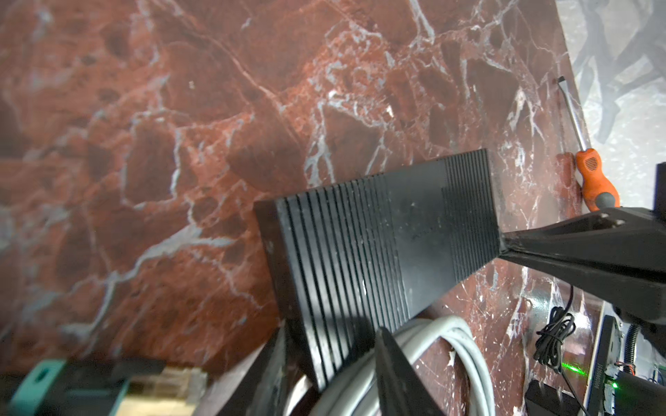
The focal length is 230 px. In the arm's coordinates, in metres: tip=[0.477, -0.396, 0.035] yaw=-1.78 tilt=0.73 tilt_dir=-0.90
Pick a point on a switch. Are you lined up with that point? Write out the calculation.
Switch: at (378, 234)
Going straight down, the gripper lands at: (329, 342)
Error right in the picture ≈ 0.019 m
Error up in the picture ≈ 0.041 m
Picture right, in the arm's axes = (cos(yaw), sin(yaw)) = (cos(-1.78), sin(-1.78)) = (-0.208, -0.978)
Picture up, in the arm's axes = (-sin(yaw), cos(yaw)) = (0.978, -0.208)
Move = error right × picture right + error up × picture up = 0.019 × (-0.208, -0.978) + 0.041 × (0.978, -0.208) = (0.036, -0.027) m
Goal = tip + move = (0.477, -0.396) + (0.036, -0.027) = (0.513, -0.423) m
Length of the move = √(0.036² + (-0.027)²) = 0.045 m
Lined up (within 0.02 m)? 0.045 ≥ 0.02, so no
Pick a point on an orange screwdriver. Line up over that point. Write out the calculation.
Orange screwdriver: at (594, 180)
Going straight down, the gripper lands at: (329, 342)
Error right in the picture ≈ 0.406 m
Error up in the picture ≈ 0.100 m
Picture right, in the arm's axes = (cos(yaw), sin(yaw)) = (cos(-1.78), sin(-1.78)) = (-0.208, -0.978)
Picture up, in the arm's axes = (-sin(yaw), cos(yaw)) = (0.978, -0.208)
Move = error right × picture right + error up × picture up = 0.406 × (-0.208, -0.978) + 0.100 × (0.978, -0.208) = (0.013, -0.418) m
Goal = tip + move = (0.477, -0.396) + (0.013, -0.418) = (0.490, -0.814) m
Length of the move = √(0.013² + (-0.418)²) = 0.418 m
Lined up before the move (within 0.02 m)? 0.418 ≥ 0.02, so no
